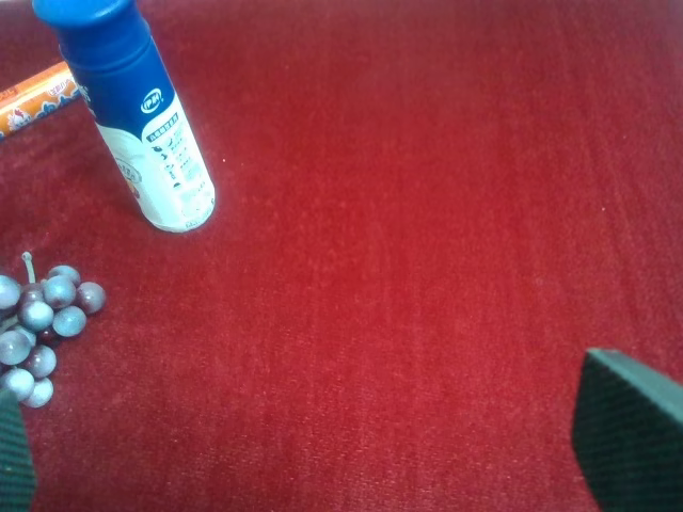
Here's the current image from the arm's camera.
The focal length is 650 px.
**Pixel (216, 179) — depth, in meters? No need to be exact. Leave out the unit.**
0.48

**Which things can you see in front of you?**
I can see a blue and white bottle, a bunch of grapes and an orange wrapped item on a red cloth surface.

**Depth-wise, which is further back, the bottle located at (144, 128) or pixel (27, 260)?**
pixel (27, 260)

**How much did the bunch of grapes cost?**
I can't tell what the grapes cost just from looking at the photo.

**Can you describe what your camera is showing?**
My camera looks down at a red fabric surface that is mostly empty, with a few items along the left side and dark gripper fingers at the lower corners.

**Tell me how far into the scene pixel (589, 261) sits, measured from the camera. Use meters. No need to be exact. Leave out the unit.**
0.43

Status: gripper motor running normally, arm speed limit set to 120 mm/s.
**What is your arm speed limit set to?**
120 mm/s.

